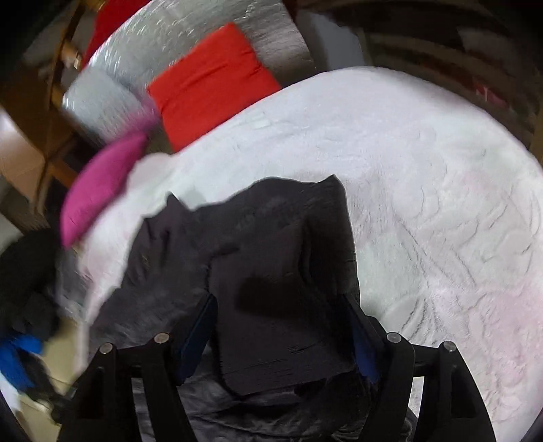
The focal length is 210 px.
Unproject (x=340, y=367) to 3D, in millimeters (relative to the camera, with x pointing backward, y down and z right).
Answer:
(-87, 65, 33)

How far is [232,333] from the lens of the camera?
0.375 feet

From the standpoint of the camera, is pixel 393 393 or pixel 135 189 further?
pixel 135 189

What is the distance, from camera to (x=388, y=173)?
0.598 feet

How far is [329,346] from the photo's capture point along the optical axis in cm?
9.1

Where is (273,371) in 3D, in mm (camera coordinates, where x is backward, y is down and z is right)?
(-97, 72, -1)

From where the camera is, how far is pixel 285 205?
0.576 ft

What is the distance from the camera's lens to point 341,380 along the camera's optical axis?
10.4 centimetres

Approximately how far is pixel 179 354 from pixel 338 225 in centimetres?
11.8

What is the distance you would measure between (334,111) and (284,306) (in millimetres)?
309

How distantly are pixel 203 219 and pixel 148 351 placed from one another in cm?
20.1

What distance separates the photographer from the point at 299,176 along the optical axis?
0.773 feet

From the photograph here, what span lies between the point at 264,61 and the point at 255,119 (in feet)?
1.373

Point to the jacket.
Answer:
(257,238)

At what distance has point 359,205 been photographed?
18.3 centimetres

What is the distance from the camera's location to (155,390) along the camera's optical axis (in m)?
0.043

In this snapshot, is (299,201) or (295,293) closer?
(295,293)
